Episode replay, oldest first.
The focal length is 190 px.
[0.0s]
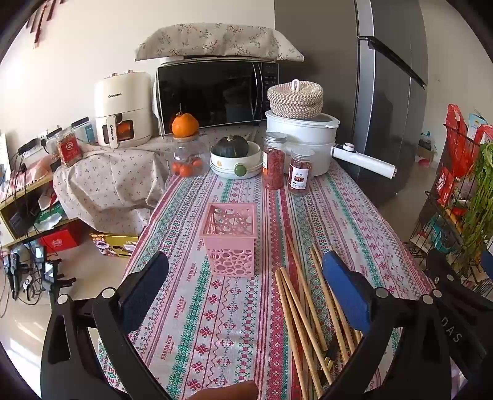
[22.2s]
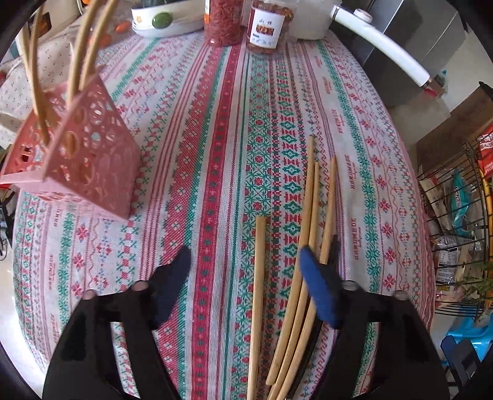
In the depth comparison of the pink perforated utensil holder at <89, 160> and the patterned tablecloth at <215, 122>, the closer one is the pink perforated utensil holder.
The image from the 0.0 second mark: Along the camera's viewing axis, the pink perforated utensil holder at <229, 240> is 25 centimetres out.
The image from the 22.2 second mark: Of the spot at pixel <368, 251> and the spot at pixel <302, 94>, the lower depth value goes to the spot at pixel <368, 251>.
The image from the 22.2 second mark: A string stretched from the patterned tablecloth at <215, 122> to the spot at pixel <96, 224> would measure 15 centimetres.
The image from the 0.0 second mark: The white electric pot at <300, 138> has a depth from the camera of 48 centimetres.
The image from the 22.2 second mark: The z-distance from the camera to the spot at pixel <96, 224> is 13 centimetres.
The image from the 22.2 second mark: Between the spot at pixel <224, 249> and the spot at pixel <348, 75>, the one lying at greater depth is the spot at pixel <348, 75>.
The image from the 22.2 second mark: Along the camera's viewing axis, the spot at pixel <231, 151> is 17 centimetres out.
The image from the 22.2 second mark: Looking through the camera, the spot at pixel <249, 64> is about 22 centimetres away.
